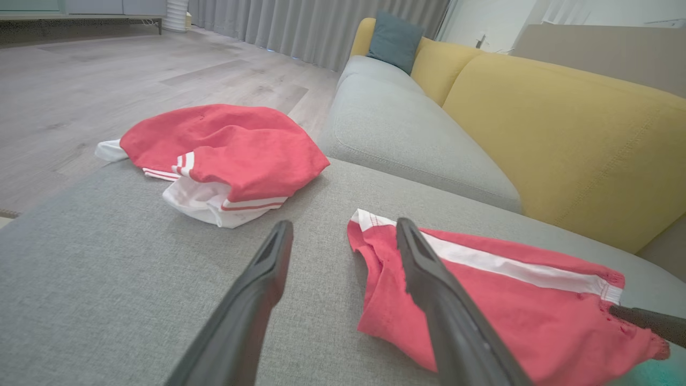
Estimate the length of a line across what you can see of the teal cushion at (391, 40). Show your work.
Actual span: about 43.6 cm
Edges: (373, 33), (415, 51)
Span in the image = sqrt((415 - 373)^2 + (51 - 33)^2) = 46 px
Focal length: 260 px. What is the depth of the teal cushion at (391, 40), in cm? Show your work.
Distance = focal length * actual span / span in the image = 260 * 43.6 / 46 = 246.4 cm
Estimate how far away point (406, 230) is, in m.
0.097
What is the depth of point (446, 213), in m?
0.383
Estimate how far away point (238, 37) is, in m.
3.288
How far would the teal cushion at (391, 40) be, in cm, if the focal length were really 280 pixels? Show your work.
Distance = focal length * actual span / span in the image = 280 * 43.6 / 46 = 265.4 cm
